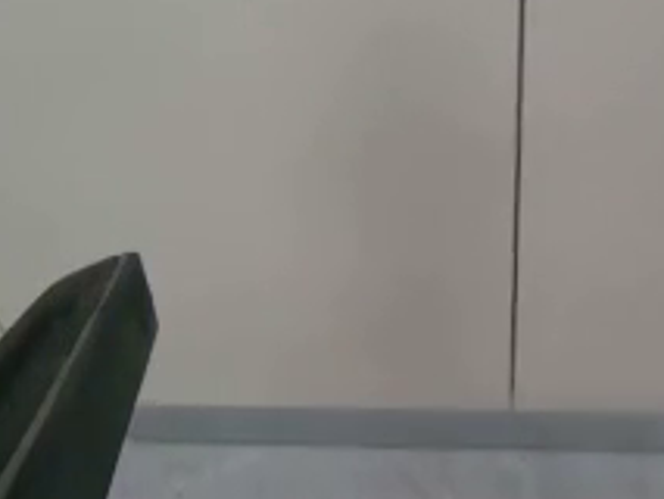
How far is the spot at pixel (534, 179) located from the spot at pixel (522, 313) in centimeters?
around 12.1 cm
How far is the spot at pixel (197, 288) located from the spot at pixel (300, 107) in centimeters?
around 17.9 cm
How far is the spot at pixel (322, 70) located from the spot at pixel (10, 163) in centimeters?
around 22.7 cm
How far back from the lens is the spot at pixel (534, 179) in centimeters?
around 66.4 cm
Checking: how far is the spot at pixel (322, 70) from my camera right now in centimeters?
around 63.4 cm
